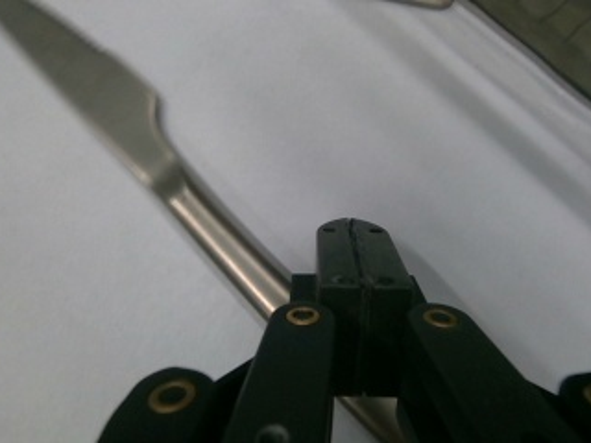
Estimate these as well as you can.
Quick check: how far is the surface at [106, 392] from the surface at [556, 23], in centimeters? Leave out the unit.
=> 17.2
Depth to the surface at [180, 119], please. Report lengths in centimeters. Leave out the unit.
=> 12.5
How far off is the surface at [23, 172] from whoever took this picture, in centimeters? Leave out the unit.
=> 12.3
Is the surface at [506, 268] in excess of 21 centimetres from the lens?
=> nope
Estimate depth: the surface at [106, 392]. Report lengths in centimeters. Leave out the unit.
=> 10.5
Camera distance of the surface at [562, 141], in centimeters? Leave out the unit.
=> 11.7
The surface at [553, 194] is how far from the camera, in centimeters? Leave out the unit.
=> 11.2
